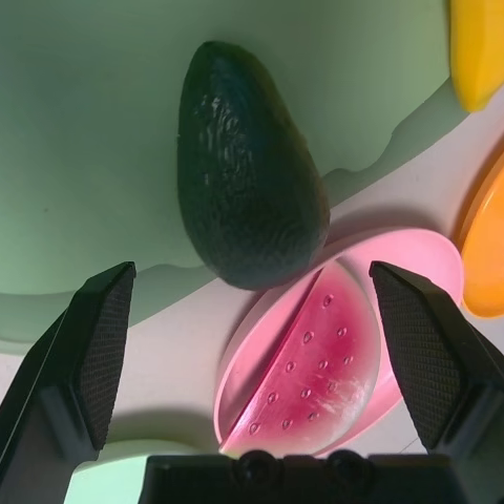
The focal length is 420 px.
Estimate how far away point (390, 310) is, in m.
0.110
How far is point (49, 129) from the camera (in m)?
0.155
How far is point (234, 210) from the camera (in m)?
0.140
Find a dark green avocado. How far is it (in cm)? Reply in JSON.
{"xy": [251, 194], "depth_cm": 13.9}
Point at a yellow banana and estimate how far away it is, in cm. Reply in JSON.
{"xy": [491, 30], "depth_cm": 17.9}
